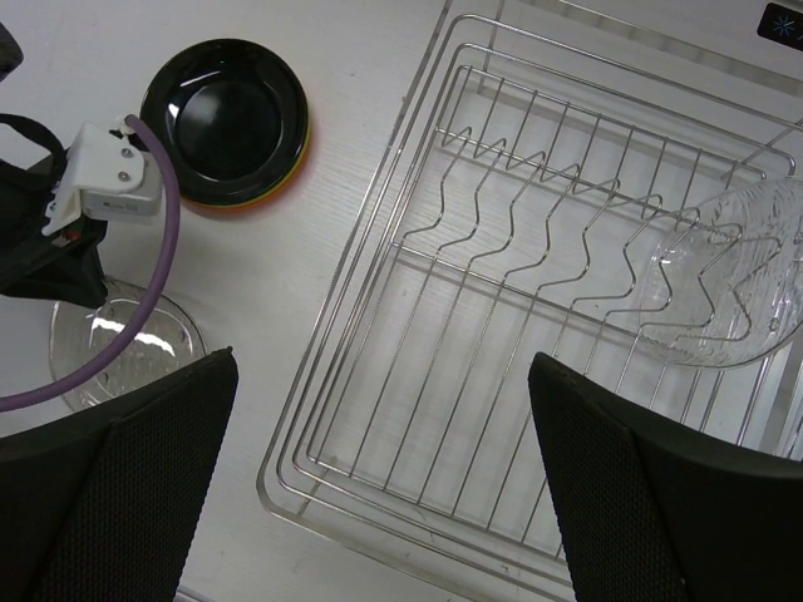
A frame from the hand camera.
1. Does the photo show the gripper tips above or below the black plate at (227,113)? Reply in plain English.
In the photo, the gripper tips are below the black plate at (227,113).
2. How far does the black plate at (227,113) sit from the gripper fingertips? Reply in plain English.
Straight-line range from the fingertips to the black plate at (227,113): 382 millimetres.
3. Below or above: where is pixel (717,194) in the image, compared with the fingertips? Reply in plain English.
Pixel (717,194) appears above the fingertips in the image.
